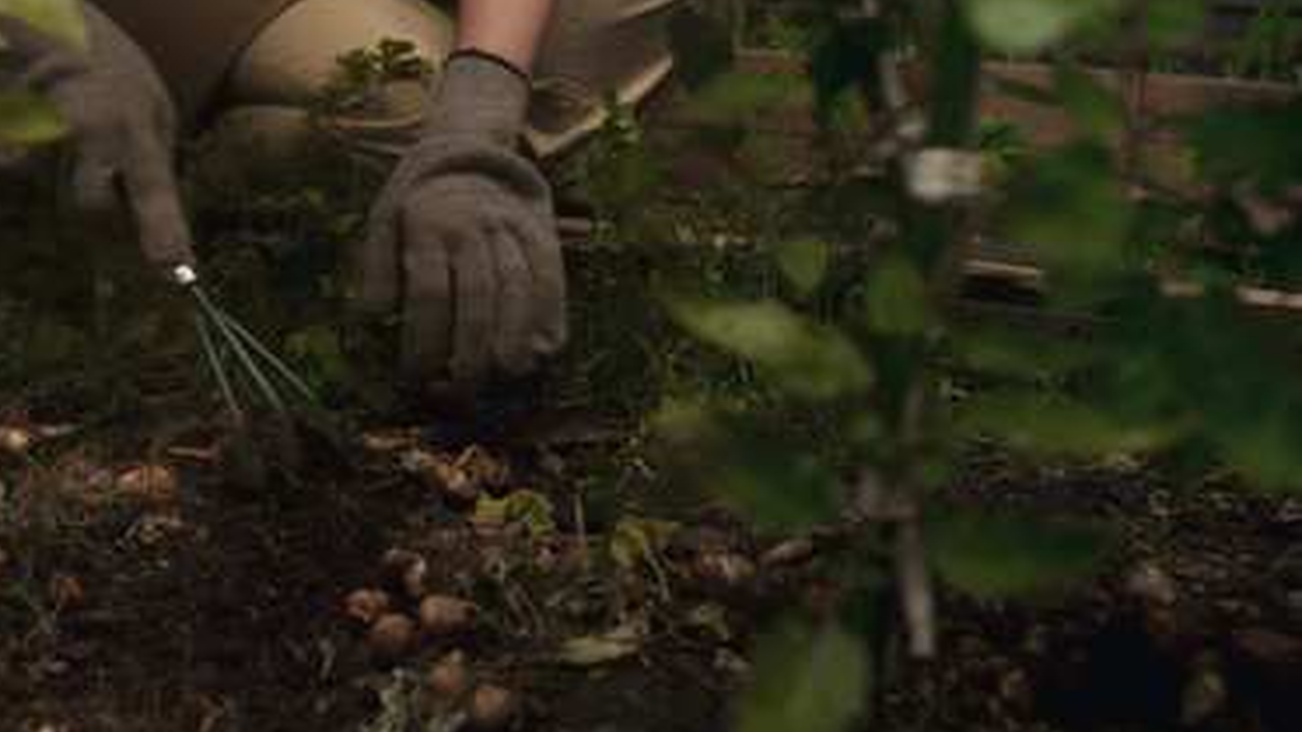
<question>Depth of the point at (x=274, y=145) from the viewer?</question>
<answer>6.1 feet</answer>
<question>How far apart are the grey gardening glove at (x=470, y=236) and the point at (x=1160, y=362) in real space, point to point?</question>
<answer>1.9 feet</answer>
<question>How far away does the grey gardening glove at (x=470, y=236) sit from the point where this was shot?</question>
<answer>5.4 feet</answer>
